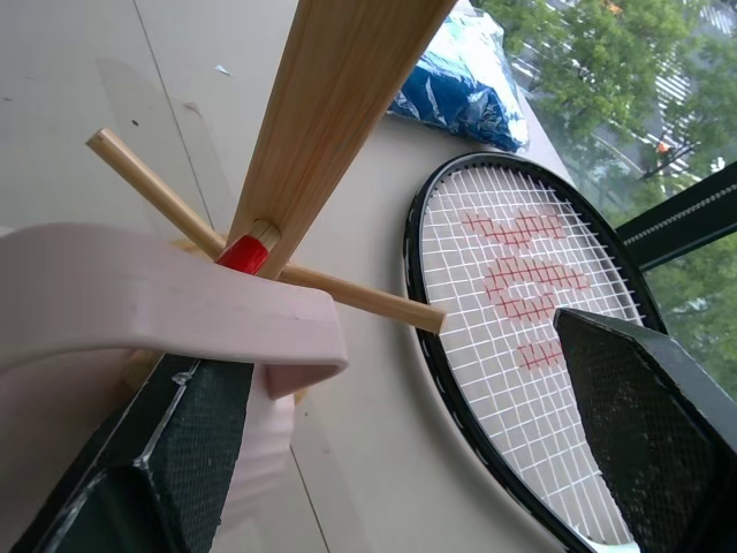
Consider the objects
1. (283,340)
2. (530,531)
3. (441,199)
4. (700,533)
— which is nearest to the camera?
(700,533)

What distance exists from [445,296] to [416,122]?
0.169 metres

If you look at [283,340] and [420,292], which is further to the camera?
[420,292]

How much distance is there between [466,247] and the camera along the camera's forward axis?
0.350 meters

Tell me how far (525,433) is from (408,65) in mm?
278

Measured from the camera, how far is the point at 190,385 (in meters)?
0.067

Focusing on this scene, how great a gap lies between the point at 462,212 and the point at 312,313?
289mm

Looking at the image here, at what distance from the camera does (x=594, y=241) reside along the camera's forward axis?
400 millimetres

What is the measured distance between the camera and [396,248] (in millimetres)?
336

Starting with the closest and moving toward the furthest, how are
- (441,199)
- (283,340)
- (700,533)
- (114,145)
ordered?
(700,533), (283,340), (114,145), (441,199)

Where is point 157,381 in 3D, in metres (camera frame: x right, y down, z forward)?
(-0.030, 0.016, 0.067)

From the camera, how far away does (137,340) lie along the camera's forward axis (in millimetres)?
63

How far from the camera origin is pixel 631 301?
38.7 cm

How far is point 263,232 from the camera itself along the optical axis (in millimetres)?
128

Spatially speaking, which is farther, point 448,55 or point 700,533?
point 448,55

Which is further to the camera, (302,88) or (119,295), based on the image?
(302,88)

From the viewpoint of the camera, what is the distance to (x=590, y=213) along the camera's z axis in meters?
0.400

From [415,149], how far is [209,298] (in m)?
0.343

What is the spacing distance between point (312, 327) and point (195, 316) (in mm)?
31

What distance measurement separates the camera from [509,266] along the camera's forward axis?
1.177ft

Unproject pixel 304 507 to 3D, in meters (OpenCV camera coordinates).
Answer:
(-0.031, 0.125, 0.244)

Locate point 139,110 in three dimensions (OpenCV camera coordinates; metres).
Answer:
(-0.148, -0.111, 0.300)
